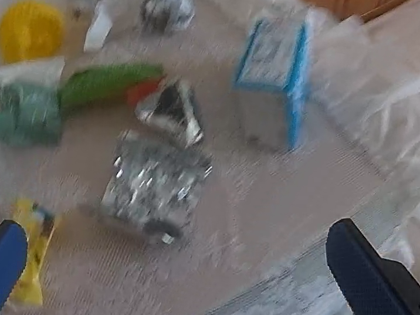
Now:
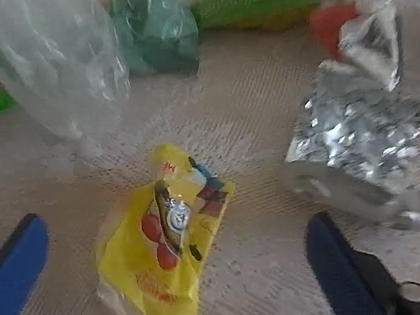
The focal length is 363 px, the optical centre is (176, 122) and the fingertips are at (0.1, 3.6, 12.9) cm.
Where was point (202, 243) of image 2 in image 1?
[40, 254]
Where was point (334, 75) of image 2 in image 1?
[127, 142]
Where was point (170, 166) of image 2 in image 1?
[19, 210]
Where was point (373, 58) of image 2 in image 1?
[169, 121]
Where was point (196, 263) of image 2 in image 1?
[37, 265]
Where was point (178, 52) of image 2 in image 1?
[45, 130]
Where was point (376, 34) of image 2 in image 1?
[172, 102]
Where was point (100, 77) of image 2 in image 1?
out of view
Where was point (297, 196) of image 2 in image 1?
[107, 225]
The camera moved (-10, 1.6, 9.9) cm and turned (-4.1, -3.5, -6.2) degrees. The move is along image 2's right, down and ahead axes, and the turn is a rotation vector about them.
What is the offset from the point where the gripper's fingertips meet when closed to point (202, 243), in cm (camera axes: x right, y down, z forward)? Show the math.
Match in image 1: (40, 254)
Lens distortion: too large to triangulate
Estimated depth ≈ 14.2 cm
Right of the camera ≈ 1.0 cm
Down from the camera ≈ 4.9 cm
From the fingertips = (right, down, depth) − fingertips = (1.0, 4.9, 14.2) − (0.1, 3.6, 12.9) = (0.9, 1.3, 1.3) cm
Between the fingers? maybe
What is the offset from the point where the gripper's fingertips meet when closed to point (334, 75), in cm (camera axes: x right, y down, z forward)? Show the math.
Match in image 1: (127, 142)
Lens distortion: noticeable, but triangulation still works here
Without the rotation = (127, 142) rotated by (4.1, 3.5, 6.2) degrees = (149, 112)
Disparity in x = 149 − 334 = -185 px
Pixels from centre = 149 − 176 = -27 px
Depth = (focal length × move right − pixels from centre × move ahead) / disparity = (363 × (-10) − (-27) × 9.9) / (-185) = (-3630 − (-267.3)) / (-185) = -3362.7 / (-185) = 18.2 cm
Right of the camera ≈ 8.6 cm
Down from the camera ≈ -2.5 cm
From the fingertips = (right, down, depth) − fingertips = (8.6, -2.5, 18.2) − (0.1, 3.6, 12.9) = (8.5, -6.1, 5.3) cm
Between the fingers? no
